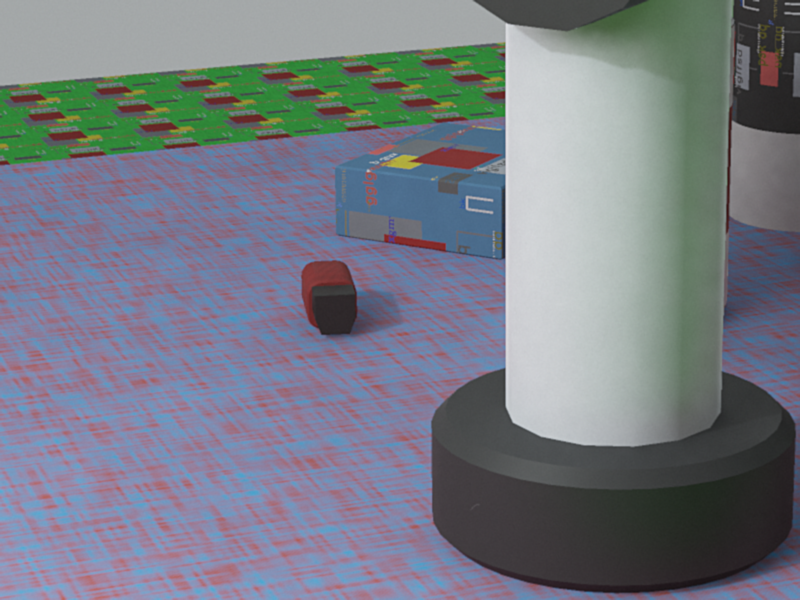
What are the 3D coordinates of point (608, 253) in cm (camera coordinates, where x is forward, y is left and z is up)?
(63.9, -5.4, 1.2)

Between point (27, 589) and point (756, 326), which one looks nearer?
point (27, 589)

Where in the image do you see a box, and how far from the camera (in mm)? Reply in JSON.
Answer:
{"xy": [429, 192], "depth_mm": 957}

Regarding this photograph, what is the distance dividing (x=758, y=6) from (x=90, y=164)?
1.044 ft

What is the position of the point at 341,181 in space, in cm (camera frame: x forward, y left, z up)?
(97.7, 2.3, 4.7)

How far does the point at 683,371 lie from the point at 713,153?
0.059 metres

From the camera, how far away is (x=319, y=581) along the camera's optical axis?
0.658 meters

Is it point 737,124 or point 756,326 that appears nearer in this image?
point 756,326

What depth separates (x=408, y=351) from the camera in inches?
33.21

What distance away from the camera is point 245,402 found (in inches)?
31.33

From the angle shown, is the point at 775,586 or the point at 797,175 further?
the point at 797,175

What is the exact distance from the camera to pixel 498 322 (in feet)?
2.866

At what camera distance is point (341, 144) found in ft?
3.725

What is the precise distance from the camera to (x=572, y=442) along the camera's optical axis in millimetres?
657

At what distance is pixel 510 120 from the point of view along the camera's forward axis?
653 mm

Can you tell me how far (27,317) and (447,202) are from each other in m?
0.173

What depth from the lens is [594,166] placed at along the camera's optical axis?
63.2cm

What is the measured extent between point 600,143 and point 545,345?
59 mm
